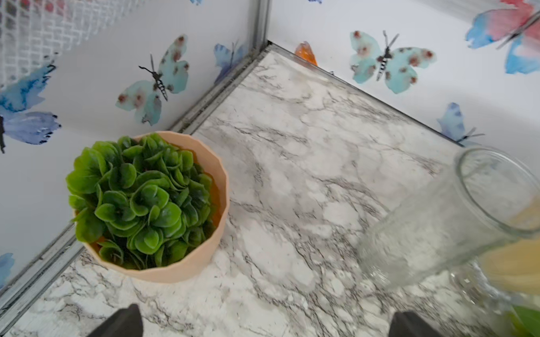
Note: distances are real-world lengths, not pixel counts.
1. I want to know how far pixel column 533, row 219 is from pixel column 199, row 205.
28.2 cm
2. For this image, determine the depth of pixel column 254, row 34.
57.8 cm
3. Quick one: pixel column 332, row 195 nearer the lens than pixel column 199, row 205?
no
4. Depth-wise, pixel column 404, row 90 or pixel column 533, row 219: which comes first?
pixel column 533, row 219
